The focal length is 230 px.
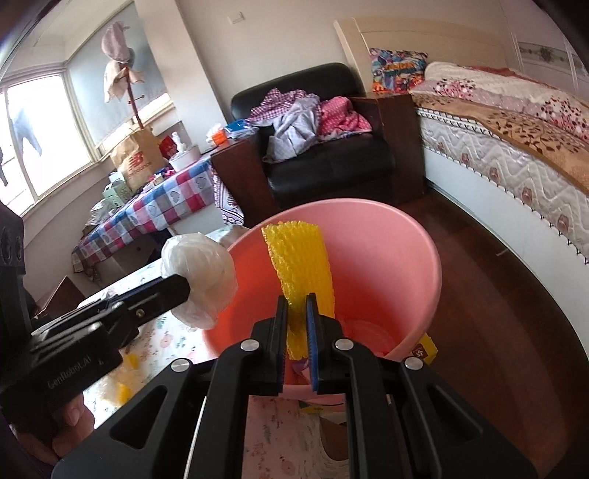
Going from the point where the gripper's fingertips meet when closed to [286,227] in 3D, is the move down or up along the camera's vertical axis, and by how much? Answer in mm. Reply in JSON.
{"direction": "up", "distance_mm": 45}

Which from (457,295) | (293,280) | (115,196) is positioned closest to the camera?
(293,280)

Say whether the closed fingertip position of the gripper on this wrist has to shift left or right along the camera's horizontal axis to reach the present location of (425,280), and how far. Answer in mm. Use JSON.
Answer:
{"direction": "right", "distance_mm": 106}

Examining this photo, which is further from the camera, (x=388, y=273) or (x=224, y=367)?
(x=388, y=273)

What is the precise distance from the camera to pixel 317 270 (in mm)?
124

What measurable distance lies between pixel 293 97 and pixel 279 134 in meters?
0.397

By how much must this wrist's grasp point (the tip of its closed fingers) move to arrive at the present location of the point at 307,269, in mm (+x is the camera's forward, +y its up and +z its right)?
(-8, 22, 5)

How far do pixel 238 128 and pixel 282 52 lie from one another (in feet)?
2.193

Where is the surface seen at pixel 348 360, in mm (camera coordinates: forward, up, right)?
(71, -41, 19)

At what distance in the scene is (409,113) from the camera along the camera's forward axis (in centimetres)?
77.7

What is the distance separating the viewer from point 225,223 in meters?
1.000

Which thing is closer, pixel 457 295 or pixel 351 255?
pixel 351 255

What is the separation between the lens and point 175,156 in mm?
1053

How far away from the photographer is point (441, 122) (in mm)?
666

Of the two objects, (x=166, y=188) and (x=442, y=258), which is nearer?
(x=442, y=258)

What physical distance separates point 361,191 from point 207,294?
94.0 cm

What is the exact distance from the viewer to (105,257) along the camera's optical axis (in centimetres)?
105.2

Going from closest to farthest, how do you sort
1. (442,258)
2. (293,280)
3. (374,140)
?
1. (293,280)
2. (442,258)
3. (374,140)

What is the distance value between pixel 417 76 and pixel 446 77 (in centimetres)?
26.3

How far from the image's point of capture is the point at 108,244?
101.5 centimetres

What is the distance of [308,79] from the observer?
1.115 meters

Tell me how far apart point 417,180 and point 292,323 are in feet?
3.567

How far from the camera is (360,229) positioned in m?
0.261

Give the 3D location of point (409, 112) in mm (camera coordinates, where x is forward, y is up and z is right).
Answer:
(775, 566, 495)

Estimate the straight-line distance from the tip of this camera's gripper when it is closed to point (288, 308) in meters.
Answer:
0.015

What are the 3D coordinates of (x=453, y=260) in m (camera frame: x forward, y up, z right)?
(0.679, -0.063, 0.574)

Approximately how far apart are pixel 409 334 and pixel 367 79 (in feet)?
5.080
